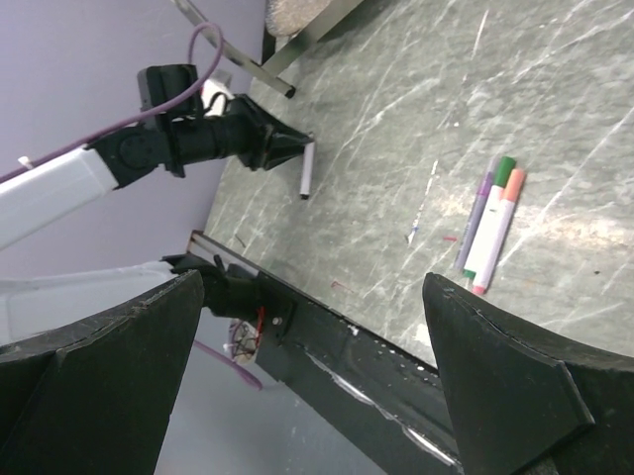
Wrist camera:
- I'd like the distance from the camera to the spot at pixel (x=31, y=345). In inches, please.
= 3.1
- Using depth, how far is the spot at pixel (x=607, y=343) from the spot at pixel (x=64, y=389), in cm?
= 35.2
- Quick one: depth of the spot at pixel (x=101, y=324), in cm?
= 9.3
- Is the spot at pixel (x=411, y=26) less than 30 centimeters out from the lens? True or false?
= false
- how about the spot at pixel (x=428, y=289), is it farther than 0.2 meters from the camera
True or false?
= false
